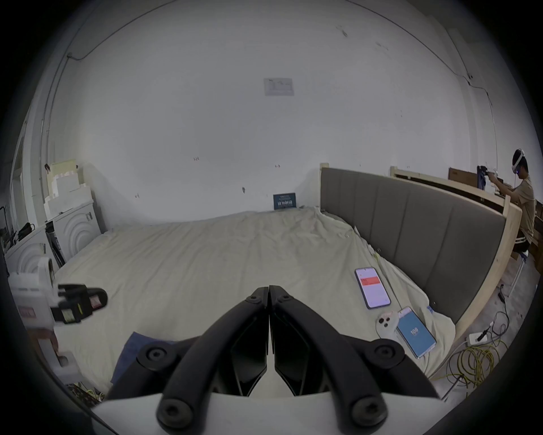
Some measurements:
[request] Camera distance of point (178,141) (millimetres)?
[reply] The camera is 1004 millimeters from point (178,141).
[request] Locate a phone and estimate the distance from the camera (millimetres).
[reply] (372,287), 399 millimeters
